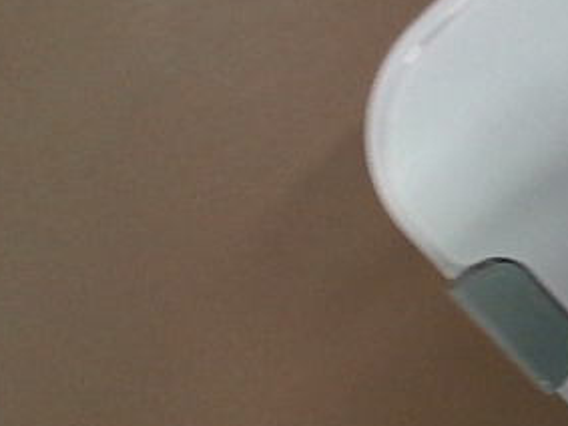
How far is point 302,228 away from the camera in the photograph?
1.541 feet

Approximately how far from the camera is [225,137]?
1.507ft

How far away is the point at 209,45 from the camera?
44.4 cm

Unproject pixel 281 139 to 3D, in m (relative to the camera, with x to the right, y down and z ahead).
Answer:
(0.000, -0.042, 0.454)

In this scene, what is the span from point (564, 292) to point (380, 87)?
4.46 inches

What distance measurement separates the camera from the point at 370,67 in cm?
43.4

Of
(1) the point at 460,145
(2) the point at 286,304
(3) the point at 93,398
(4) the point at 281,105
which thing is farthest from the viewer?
(3) the point at 93,398

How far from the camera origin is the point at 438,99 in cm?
28.9

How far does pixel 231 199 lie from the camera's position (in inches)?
18.53

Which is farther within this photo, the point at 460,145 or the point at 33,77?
the point at 33,77

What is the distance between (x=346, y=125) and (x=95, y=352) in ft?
0.71

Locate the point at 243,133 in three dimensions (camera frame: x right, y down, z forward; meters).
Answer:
(-0.022, -0.046, 0.457)

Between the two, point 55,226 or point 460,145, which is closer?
point 460,145

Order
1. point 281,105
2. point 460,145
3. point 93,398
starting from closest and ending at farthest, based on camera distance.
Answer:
point 460,145 < point 281,105 < point 93,398

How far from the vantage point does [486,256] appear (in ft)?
1.01

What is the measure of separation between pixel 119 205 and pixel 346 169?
0.445ft

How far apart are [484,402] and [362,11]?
25.7 centimetres

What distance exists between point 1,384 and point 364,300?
23.9 centimetres

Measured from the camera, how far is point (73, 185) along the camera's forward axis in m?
0.48

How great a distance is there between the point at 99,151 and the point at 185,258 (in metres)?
0.08

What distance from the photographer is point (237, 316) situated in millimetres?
494

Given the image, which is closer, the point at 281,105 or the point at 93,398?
the point at 281,105

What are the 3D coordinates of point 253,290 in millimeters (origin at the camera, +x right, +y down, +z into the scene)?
(-17, 47, 487)
